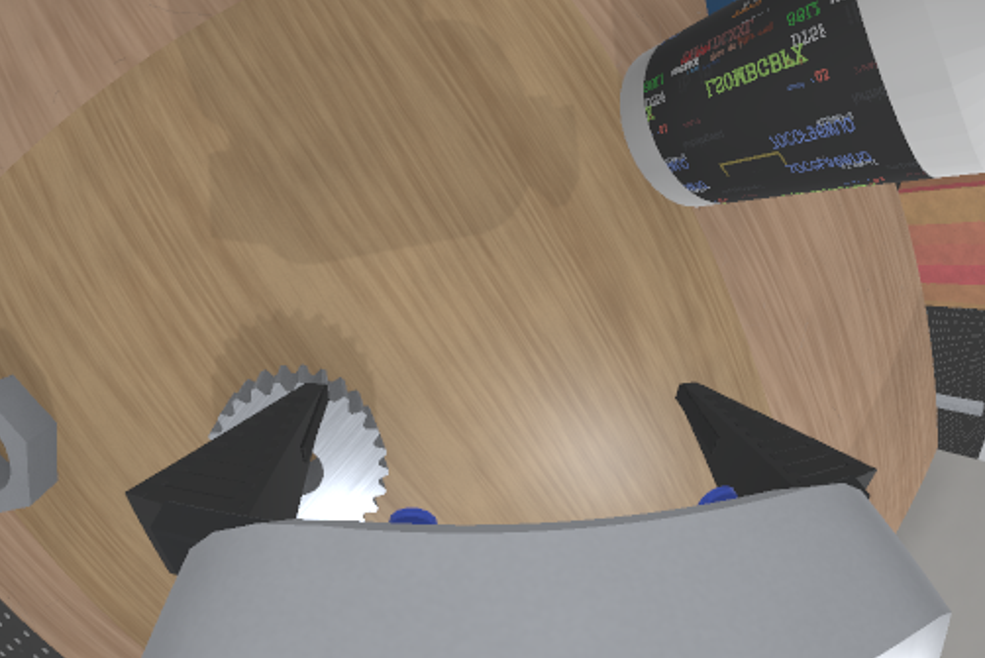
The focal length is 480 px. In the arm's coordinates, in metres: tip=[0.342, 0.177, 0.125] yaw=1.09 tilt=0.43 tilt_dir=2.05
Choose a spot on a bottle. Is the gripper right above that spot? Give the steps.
Bottle: at (829, 75)
Where the gripper would land: (445, 352)
Error right in the picture ≈ 0.067 m
Error up in the picture ≈ 0.072 m
Picture right, in the arm's axes = (cos(yaw), sin(yaw)) = (cos(1.09), sin(1.09)) = (0.462, 0.887)
Picture up, in the arm's axes = (-sin(yaw), cos(yaw)) = (-0.887, 0.462)
Move = error right × picture right + error up × picture up = 0.067 × (0.462, 0.887) + 0.072 × (-0.887, 0.462) = (-0.033, 0.093) m
Target = tip + move = (0.342, 0.177) + (-0.033, 0.093) = (0.309, 0.270) m
Length of the move = √((-0.033)² + 0.093²) = 0.099 m
Lined up (within 0.02 m)? 0.099 ≥ 0.02, so no
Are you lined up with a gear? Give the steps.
Gear: at (334, 444)
Where the gripper would land: (445, 352)
Error right in the picture ≈ -0.035 m
Error up in the picture ≈ -0.021 m
Picture right, in the arm's axes = (cos(yaw), sin(yaw)) = (cos(1.09), sin(1.09)) = (0.462, 0.887)
Picture up, in the arm's axes = (-sin(yaw), cos(yaw)) = (-0.887, 0.462)
Move = error right × picture right + error up × picture up = -0.035 × (0.462, 0.887) + (-0.021) × (-0.887, 0.462) = (0.002, -0.041) m
Target = tip + move = (0.342, 0.177) + (0.002, -0.041) = (0.344, 0.136) m
Length of the move = √(0.002² + (-0.041)²) = 0.041 m
Lined up (within 0.02 m)? 0.041 ≥ 0.02, so no
